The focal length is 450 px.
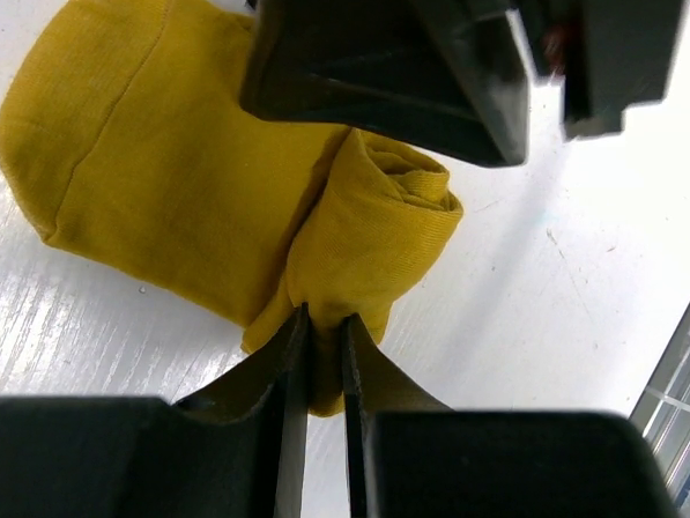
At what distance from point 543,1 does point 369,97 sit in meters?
0.05

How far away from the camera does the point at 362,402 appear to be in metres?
0.07

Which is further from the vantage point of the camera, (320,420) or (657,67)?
(320,420)

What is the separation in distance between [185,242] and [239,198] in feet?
0.07

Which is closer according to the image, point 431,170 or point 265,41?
point 265,41

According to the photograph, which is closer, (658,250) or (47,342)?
(47,342)

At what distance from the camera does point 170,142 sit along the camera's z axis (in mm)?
133

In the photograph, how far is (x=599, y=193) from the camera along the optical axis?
0.21 m

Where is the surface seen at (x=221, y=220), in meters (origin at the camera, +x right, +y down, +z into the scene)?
(-0.039, -0.012, 0.142)

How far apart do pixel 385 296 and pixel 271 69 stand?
0.07m

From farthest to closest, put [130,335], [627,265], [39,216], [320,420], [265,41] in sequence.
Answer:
[627,265]
[320,420]
[130,335]
[39,216]
[265,41]

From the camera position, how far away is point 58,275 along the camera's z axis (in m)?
0.14

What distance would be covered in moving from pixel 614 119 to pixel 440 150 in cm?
3.9

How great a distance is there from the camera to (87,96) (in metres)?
0.12

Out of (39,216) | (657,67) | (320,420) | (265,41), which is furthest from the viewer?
(320,420)

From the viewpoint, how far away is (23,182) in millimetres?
120

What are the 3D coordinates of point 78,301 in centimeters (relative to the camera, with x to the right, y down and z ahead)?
(-8.3, 1.3, 14.0)

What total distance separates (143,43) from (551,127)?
6.18 inches

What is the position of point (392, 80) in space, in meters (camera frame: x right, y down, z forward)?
(0.010, -0.036, 0.092)

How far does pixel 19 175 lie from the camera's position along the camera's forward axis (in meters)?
0.12

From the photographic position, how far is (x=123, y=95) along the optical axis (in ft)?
0.41

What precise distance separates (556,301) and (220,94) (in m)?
0.17

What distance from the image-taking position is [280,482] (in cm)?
8.1
